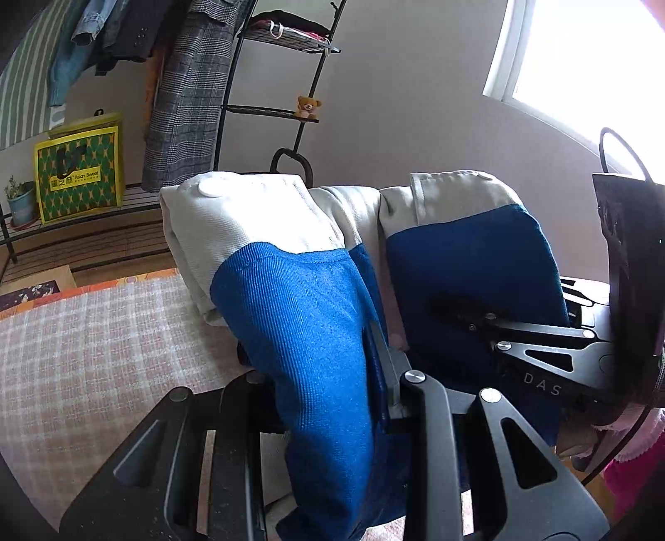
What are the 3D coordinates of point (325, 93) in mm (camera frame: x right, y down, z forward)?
(-50, -1030, 1311)

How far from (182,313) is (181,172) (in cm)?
49.2

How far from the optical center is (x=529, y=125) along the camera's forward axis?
61.3 centimetres

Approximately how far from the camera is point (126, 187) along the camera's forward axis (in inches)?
28.12

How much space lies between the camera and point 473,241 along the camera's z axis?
157 millimetres

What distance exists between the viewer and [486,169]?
78.6 centimetres

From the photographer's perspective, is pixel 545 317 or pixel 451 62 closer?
pixel 545 317

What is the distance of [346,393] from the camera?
0.074 meters

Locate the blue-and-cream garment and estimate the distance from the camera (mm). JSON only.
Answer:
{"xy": [299, 316], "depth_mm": 77}

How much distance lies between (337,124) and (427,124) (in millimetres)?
576

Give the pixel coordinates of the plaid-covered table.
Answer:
(91,342)

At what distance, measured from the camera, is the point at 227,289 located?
7.7 centimetres

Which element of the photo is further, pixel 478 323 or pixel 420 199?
pixel 420 199

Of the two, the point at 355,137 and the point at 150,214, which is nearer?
the point at 150,214

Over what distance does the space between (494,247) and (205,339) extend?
13.24 inches

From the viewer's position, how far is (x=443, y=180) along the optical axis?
0.608 ft

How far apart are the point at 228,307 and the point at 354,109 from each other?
1.407 metres

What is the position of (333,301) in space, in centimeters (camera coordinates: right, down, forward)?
(0.0, 1.5, 9.9)

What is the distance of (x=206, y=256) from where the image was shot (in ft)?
0.271
